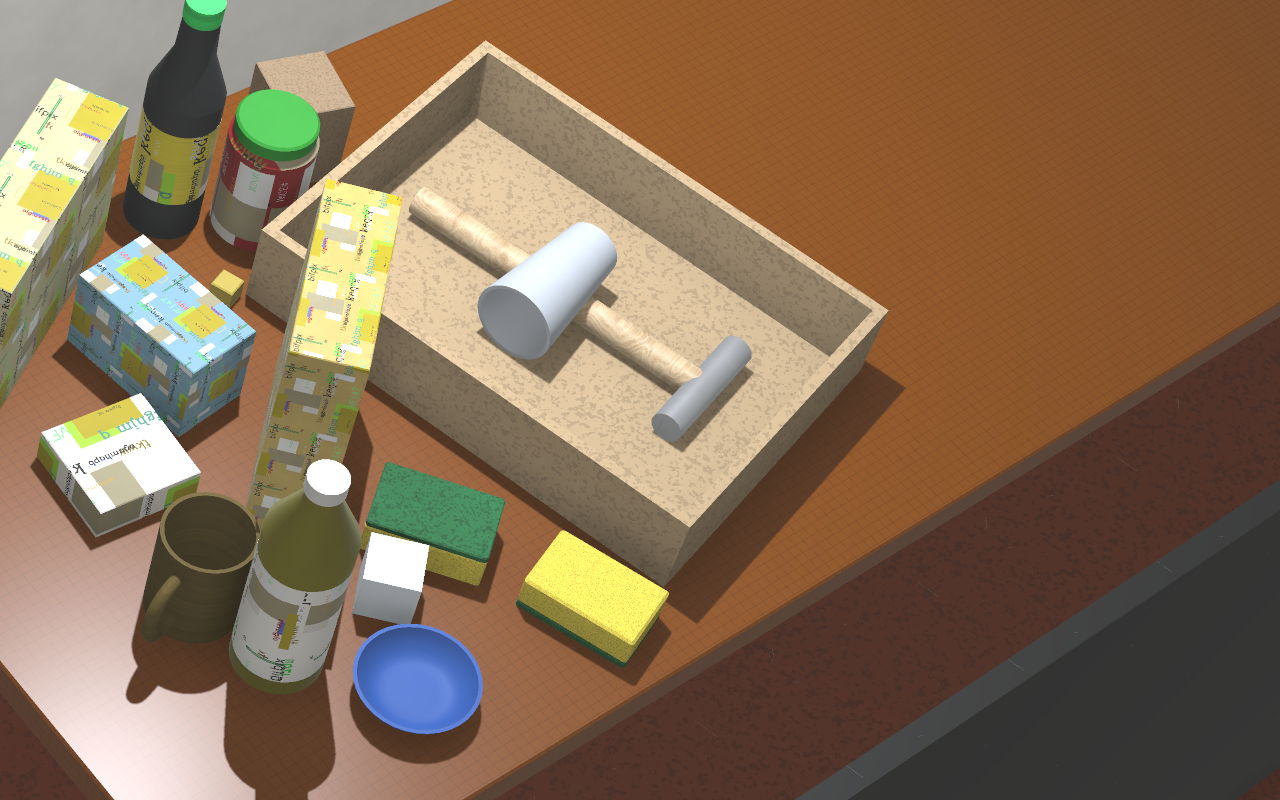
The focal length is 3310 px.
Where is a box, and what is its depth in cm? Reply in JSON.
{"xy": [118, 464], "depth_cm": 239.0}
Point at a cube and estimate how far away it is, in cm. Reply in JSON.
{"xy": [390, 579], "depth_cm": 237.0}
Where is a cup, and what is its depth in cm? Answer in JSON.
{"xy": [546, 291], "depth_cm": 255.2}
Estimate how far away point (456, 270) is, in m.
2.63
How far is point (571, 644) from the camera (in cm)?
242.9
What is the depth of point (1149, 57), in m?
3.02
